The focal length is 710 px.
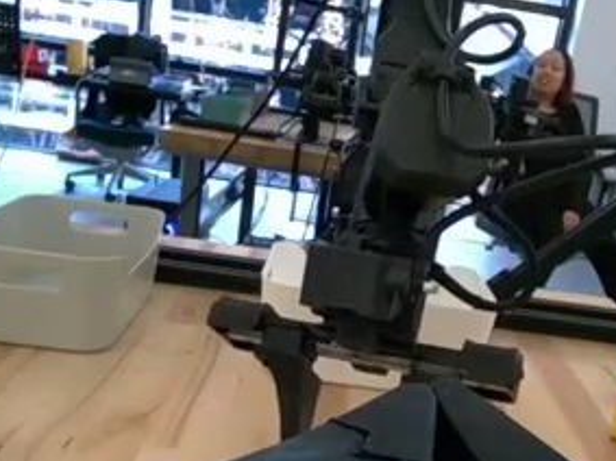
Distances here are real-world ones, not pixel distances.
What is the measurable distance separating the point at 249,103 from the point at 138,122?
1.768 metres

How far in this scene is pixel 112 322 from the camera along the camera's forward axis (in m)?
0.603

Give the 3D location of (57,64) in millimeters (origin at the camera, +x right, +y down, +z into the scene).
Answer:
(-1412, -934, 4206)

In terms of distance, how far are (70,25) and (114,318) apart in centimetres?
430.3

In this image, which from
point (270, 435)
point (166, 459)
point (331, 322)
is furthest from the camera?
point (270, 435)

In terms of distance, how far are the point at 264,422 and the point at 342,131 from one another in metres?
1.772

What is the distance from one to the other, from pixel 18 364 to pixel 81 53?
150.00 inches

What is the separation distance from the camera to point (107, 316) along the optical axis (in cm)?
59.4

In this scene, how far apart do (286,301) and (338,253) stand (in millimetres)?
207

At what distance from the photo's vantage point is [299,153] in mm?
2068

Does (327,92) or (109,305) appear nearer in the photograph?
(109,305)

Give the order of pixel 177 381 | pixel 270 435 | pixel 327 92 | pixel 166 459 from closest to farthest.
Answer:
pixel 166 459, pixel 270 435, pixel 177 381, pixel 327 92

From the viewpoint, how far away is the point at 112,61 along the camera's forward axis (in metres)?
3.866

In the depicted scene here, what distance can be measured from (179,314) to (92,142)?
11.314 feet

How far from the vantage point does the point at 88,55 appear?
398.8 cm

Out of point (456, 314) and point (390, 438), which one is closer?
point (390, 438)

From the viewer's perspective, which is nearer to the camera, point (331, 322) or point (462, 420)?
point (462, 420)

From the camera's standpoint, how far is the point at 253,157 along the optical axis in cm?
209.9

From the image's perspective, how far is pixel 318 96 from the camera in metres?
2.205

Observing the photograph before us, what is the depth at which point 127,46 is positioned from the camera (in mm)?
3889

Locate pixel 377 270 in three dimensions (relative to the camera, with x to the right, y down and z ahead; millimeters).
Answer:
(35, 21, 353)

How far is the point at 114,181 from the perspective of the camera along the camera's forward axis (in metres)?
4.100

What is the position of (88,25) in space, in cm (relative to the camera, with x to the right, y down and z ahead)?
(-132.1, -123.4, 449.0)
